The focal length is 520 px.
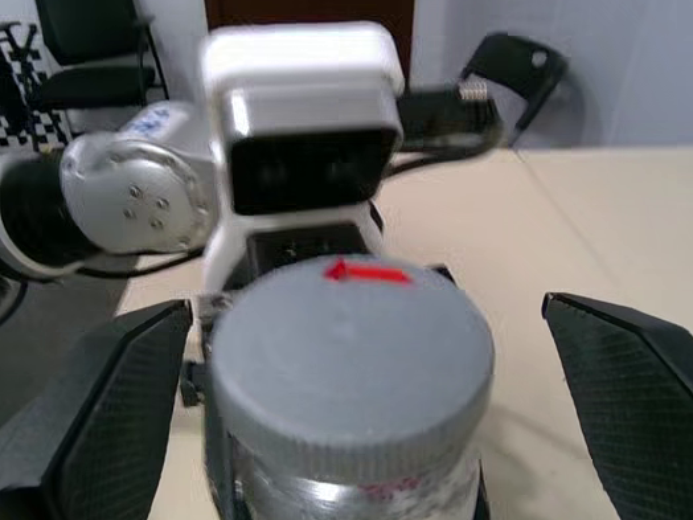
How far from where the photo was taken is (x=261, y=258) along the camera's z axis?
14.6 centimetres

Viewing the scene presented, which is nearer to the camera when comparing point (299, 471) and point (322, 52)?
point (299, 471)

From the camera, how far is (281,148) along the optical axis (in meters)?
0.12

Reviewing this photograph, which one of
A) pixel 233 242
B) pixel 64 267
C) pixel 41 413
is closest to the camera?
pixel 41 413

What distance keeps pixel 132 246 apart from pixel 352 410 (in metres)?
0.20

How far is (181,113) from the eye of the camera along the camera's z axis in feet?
0.78

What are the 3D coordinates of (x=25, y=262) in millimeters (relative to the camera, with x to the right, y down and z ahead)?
(-150, 1, 238)

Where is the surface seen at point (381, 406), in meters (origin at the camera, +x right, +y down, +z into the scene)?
(0.004, 0.019, 0.068)

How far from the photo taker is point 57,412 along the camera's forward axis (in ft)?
0.20

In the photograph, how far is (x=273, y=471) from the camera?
0.07 metres

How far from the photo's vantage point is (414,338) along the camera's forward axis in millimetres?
79

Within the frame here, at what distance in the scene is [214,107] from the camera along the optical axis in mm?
113

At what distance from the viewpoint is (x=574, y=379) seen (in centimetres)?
9.4

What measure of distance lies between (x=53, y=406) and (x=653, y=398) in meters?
0.08

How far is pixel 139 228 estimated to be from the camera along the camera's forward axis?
228 millimetres

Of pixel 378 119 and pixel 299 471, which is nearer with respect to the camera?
pixel 299 471

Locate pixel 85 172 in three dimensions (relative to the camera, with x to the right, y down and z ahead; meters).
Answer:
(-0.109, -0.037, 0.214)

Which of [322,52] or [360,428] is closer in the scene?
[360,428]

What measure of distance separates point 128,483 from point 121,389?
0.01 m

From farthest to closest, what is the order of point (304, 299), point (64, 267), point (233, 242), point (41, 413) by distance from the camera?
point (64, 267), point (233, 242), point (304, 299), point (41, 413)

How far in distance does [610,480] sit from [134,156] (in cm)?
19.8

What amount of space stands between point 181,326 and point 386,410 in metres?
0.04
